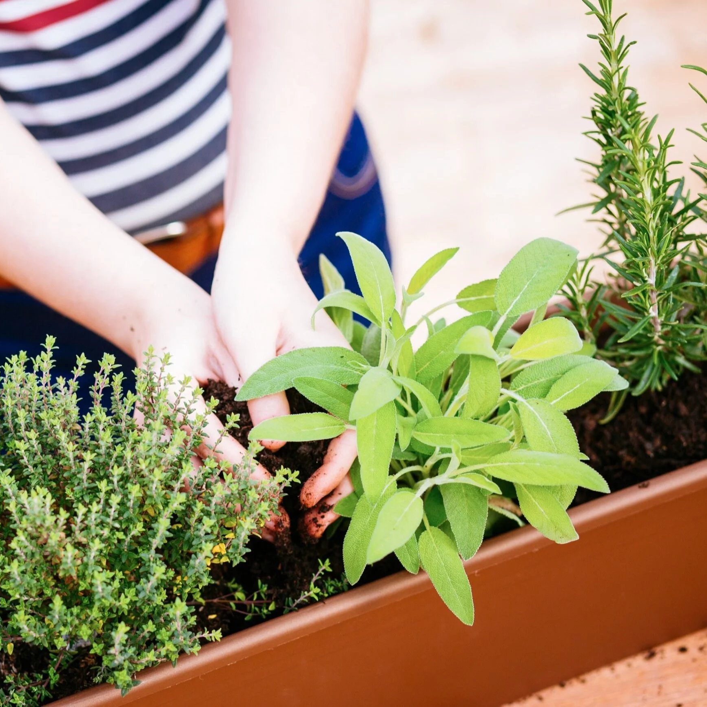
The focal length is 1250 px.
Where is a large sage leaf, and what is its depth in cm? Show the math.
Location: (304, 368)
Edges: (240, 388), (363, 357)
Size in the image = sqrt((363 - 240)^2 + (388 - 357)^2) = 127 px
Physical size ≈ 6.6 cm
Depth = focal length * physical size / size in the image = 1250 * 6.6 / 127 = 65.0 cm
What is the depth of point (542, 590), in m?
0.69
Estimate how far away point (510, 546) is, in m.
0.66
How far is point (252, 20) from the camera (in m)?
0.84
